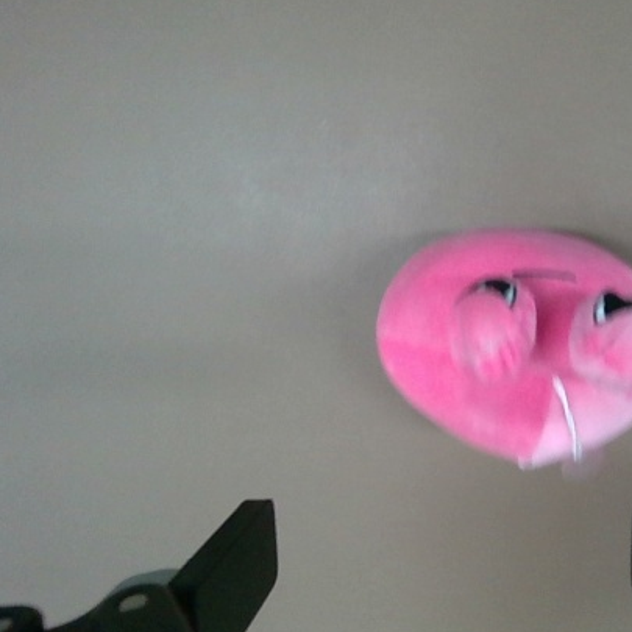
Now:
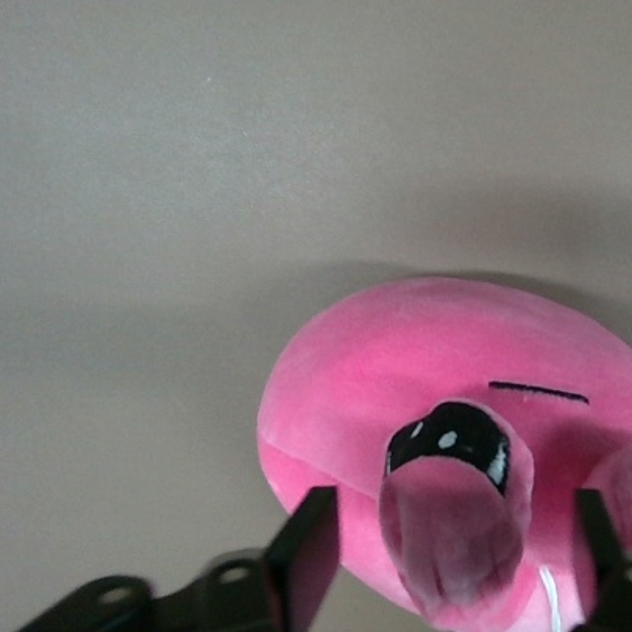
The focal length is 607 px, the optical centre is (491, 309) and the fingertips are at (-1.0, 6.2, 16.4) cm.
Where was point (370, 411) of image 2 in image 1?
[443, 297]
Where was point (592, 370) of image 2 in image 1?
[579, 262]
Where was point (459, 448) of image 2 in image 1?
[488, 291]
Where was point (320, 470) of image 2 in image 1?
[416, 345]
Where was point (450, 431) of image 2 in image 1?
[483, 284]
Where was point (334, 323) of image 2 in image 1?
[418, 260]
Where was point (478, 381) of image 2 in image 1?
[505, 271]
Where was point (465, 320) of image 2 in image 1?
[498, 242]
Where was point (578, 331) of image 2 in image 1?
[574, 244]
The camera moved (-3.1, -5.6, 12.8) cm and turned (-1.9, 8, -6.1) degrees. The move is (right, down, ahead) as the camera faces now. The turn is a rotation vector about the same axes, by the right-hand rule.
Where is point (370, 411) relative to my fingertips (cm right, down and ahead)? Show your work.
In image 1: (443, 297)
Lens distortion: small
Without the rotation = (443, 297) rotated by (1.9, -8, 6.1) degrees = (359, 267)
Parallax in y = 267 - 411 = -144 px
Pixels from centre = 267 - 309 = -42 px
Depth = (focal length * move down - pixels from centre * move ahead) / parallax = (607 * (-5.6) - (-42) * 12.8) / (-144) = (-3399.2 - (-537.6)) / (-144) = -2861.6 / (-144) = 19.9 cm
Right of the camera = (x - centre x) * depth / focal length = (370 - 491) * 19.9 / 607 = -4.0 cm
Down from the camera = (y - centre y) * depth / focal length = (411 - 309) * 19.9 / 607 = 3.3 cm
Offset = (right, down, depth) - fingertips = (-4.0, 3.3, 19.9) - (-1.0, 6.2, 16.4) = (-3.0, -2.9, 3.5) cm
If I closed now, would that point be between the fingertips? no
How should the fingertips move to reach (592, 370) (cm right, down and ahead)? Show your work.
In image 1: (579, 262)
Lens distortion: small
Without the rotation = (579, 262) rotated by (1.9, -8, 6.1) degrees = (499, 247)
Parallax in y = 247 - 370 = -123 px
Pixels from centre = 247 - 309 = -62 px
Depth = (focal length * move down - pixels from centre * move ahead) / parallax = (607 * (-5.6) - (-62) * 12.8) / (-123) = (-3399.2 - (-793.6)) / (-123) = -2605.6 / (-123) = 21.2 cm
Right of the camera = (x - centre x) * depth / focal length = (592 - 491) * 21.2 / 607 = 3.5 cm
Down from the camera = (y - centre y) * depth / focal length = (370 - 309) * 21.2 / 607 = 2.1 cm
Offset = (right, down, depth) - fingertips = (3.5, 2.1, 21.2) - (-1.0, 6.2, 16.4) = (4.5, -4.1, 4.8) cm
If I closed now, would that point be between the fingertips? no
